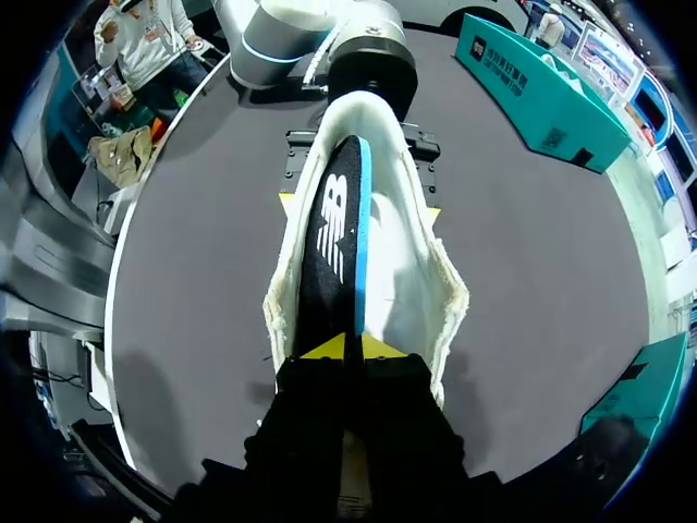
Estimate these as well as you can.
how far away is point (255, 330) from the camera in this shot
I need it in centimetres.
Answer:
About 17.6 centimetres.
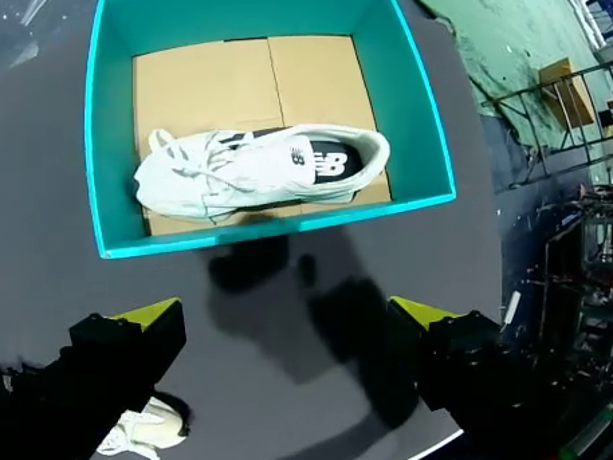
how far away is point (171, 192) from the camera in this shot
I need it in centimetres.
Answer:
About 27.8 centimetres.
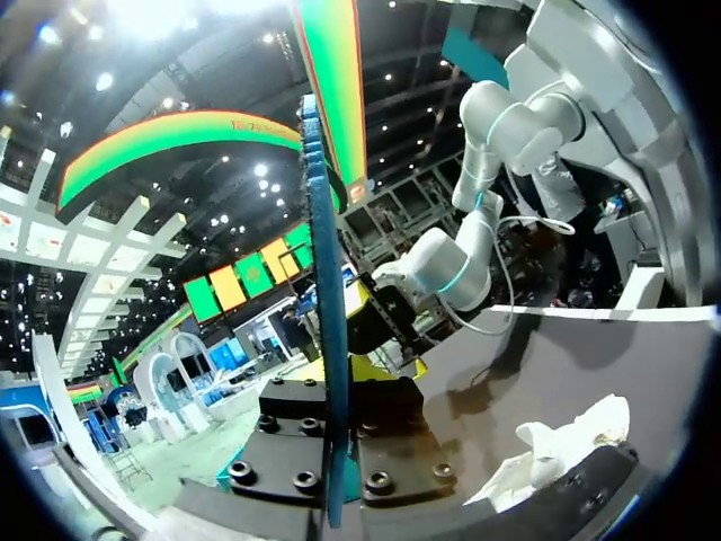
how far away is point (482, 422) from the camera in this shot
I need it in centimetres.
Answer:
About 34.0 centimetres.
